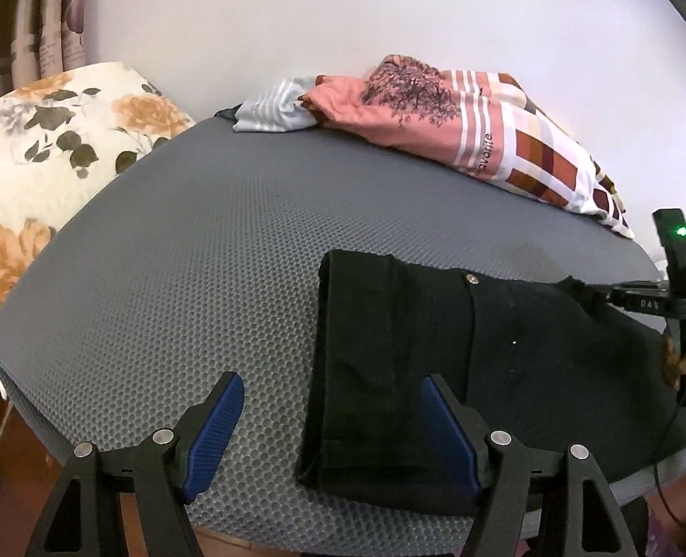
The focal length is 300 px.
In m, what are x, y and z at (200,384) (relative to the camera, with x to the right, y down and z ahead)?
(-0.092, 0.068, 0.168)

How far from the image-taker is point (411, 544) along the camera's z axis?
0.385 feet

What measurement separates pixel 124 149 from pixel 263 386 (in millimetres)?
457

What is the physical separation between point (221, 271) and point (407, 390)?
17.7cm

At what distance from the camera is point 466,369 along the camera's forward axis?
0.547 ft

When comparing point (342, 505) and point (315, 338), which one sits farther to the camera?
point (315, 338)

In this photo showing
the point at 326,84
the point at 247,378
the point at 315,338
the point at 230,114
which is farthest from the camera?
the point at 230,114

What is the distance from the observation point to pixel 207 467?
0.217 feet

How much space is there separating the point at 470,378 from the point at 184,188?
36.4cm

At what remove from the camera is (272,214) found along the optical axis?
30.3 centimetres

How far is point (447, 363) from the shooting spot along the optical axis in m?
0.166

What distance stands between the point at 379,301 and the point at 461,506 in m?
0.134

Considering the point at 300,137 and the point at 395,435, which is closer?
the point at 395,435

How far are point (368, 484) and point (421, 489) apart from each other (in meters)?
0.029

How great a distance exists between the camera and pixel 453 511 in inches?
4.78

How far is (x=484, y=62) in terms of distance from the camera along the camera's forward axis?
1.481ft

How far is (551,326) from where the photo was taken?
0.208 m

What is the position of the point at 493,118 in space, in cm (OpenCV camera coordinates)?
(25.7, -27.4, 40.5)

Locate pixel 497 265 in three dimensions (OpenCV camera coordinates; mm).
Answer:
(175, -17, 304)

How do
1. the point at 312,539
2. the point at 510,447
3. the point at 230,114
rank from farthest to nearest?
the point at 230,114 → the point at 312,539 → the point at 510,447

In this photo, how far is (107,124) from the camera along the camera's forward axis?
33.9 cm

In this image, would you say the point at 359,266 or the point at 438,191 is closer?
the point at 359,266

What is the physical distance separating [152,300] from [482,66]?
700 mm
